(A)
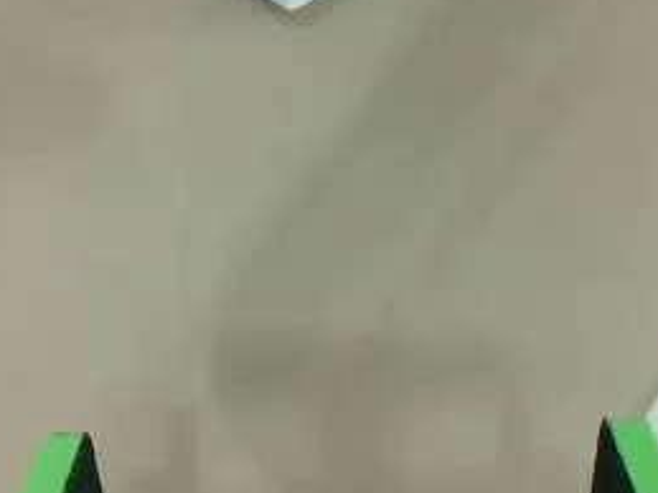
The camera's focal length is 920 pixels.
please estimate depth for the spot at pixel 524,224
27.8 centimetres.
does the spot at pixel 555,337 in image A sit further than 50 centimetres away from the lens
No.
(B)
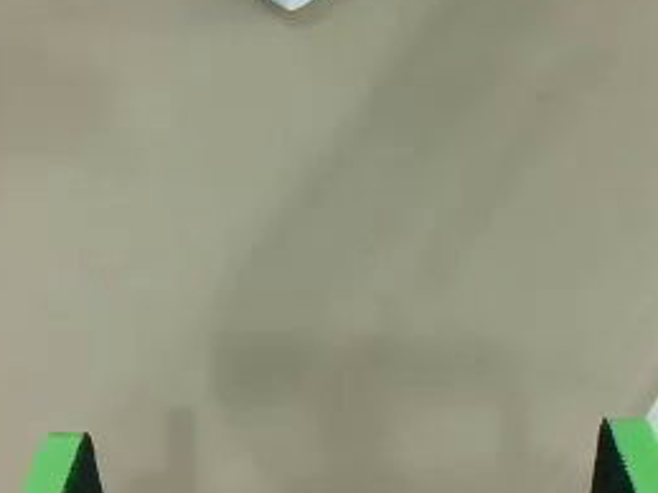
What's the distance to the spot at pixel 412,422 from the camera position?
26.8 centimetres.
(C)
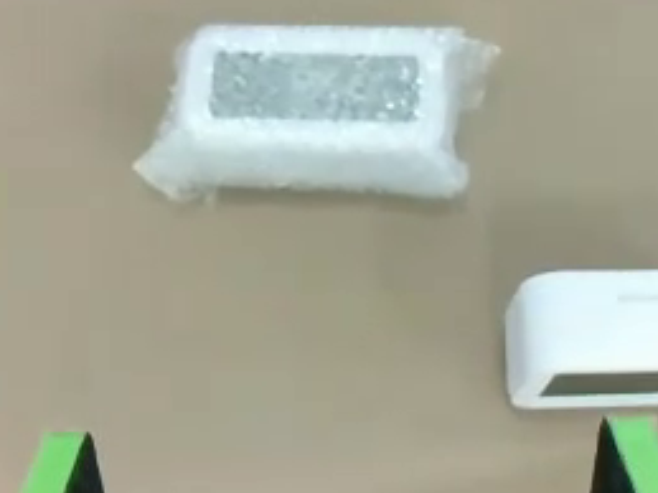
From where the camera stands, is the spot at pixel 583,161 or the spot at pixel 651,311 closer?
The spot at pixel 651,311.
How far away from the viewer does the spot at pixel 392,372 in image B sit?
26.8 centimetres.
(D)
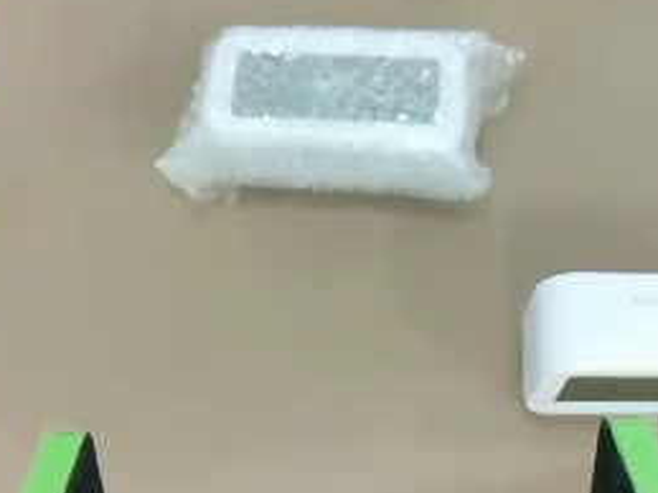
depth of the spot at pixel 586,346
39.6 centimetres.
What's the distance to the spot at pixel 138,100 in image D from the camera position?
54.3 centimetres.
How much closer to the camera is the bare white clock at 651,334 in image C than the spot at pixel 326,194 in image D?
10.6 centimetres.
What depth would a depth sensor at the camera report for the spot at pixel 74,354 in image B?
25.5 centimetres.
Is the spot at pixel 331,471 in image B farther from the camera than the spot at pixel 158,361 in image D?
No.
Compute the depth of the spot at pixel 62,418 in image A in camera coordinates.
25.3 centimetres.
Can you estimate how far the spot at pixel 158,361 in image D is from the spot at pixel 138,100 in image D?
16.5 centimetres.
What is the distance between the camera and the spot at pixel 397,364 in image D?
47.0 centimetres.
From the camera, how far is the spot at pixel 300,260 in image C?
49.6 centimetres.
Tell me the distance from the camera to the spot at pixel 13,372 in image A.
25.2 centimetres.
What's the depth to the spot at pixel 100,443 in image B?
25.4 centimetres.
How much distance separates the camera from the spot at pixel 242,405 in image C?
46.4 centimetres.
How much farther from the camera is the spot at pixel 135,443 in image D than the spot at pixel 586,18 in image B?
17.0 centimetres.
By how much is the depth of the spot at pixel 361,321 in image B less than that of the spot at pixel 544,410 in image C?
19.6 centimetres.
